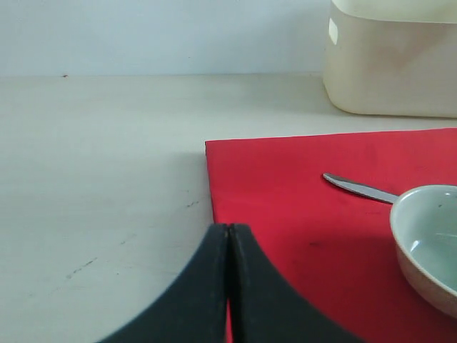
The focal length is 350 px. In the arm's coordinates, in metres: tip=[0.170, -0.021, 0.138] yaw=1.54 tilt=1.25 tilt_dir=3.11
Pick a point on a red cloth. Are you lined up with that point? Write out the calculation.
Red cloth: pixel (285, 185)
Spot straight below the gripper: below the image
Offset right in the image ≈ 0.064 m
Offset up in the image ≈ 0.199 m
Image right, in the arm's axes = (cos(yaw), sin(yaw)) = (cos(1.54), sin(1.54)) = (0.031, 1.000)
Image up, in the arm's axes = (-sin(yaw), cos(yaw)) = (-1.000, 0.031)
Move = offset right × image right + offset up × image up = 0.064 × (0.031, 1.000) + 0.199 × (-1.000, 0.031) = (-0.197, 0.070) m
Target = tip + move = (0.170, -0.021) + (-0.197, 0.070) = (-0.027, 0.049) m
Length of the move = √((-0.197)² + 0.070²) = 0.209 m
Lined up (within 0.02 m)? 0.209 ≥ 0.02, so no
